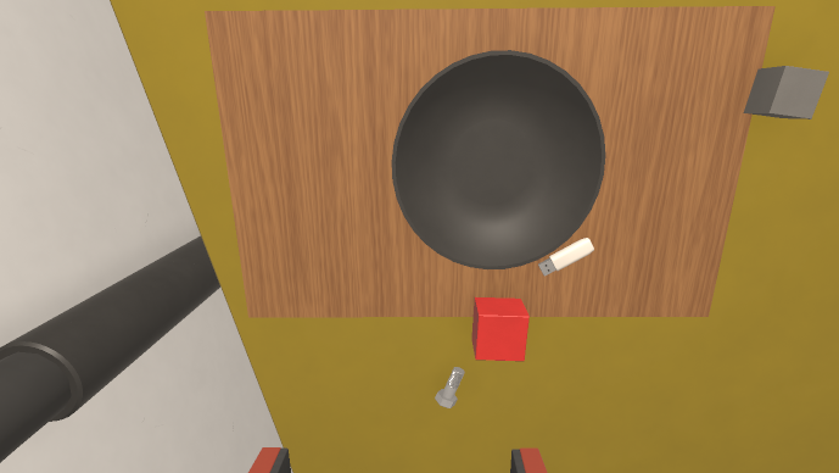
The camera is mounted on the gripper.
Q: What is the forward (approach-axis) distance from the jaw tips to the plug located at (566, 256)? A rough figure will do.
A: About 299 millimetres
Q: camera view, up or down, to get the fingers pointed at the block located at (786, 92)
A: Up
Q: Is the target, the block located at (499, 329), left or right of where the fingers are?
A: Right
